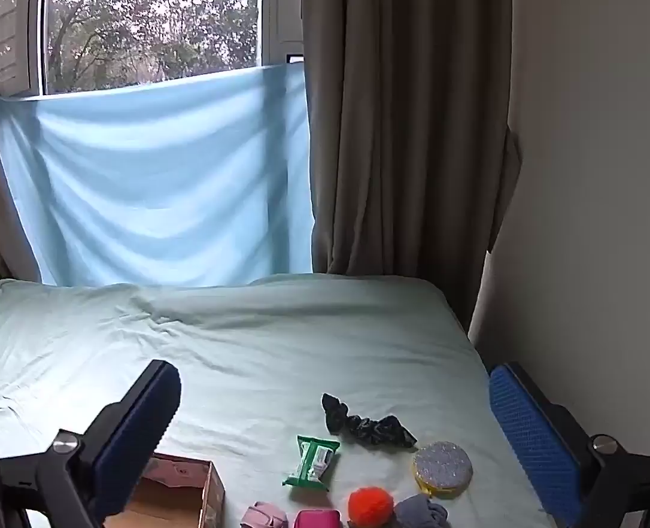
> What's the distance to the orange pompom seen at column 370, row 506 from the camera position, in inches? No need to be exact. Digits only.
17
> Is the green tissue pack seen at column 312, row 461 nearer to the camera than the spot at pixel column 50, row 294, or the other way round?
green tissue pack seen at column 312, row 461
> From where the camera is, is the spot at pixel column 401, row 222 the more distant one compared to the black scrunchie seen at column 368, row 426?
Yes.
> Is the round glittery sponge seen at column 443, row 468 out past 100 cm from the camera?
No.
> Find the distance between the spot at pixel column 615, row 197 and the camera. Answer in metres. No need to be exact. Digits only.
0.49
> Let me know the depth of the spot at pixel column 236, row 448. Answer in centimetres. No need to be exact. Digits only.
58
